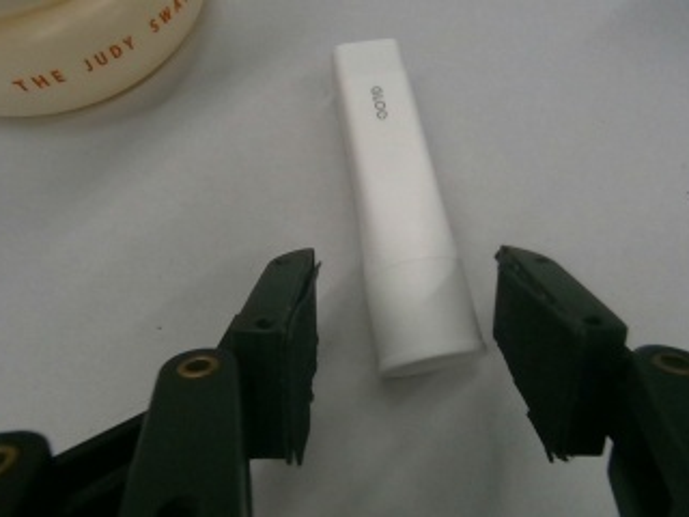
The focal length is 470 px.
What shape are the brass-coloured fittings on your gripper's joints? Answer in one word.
Round
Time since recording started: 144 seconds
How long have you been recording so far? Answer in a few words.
144 seconds
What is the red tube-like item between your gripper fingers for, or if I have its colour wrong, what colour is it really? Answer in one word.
White
I'm checking: the short white flat stick at (405, 203) further than 20 centimetres from the camera? (Y/N)
N
Which is the more distant of point (448, 255) and point (164, 143)?
point (164, 143)
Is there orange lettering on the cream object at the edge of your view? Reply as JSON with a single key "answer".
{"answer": "yes"}
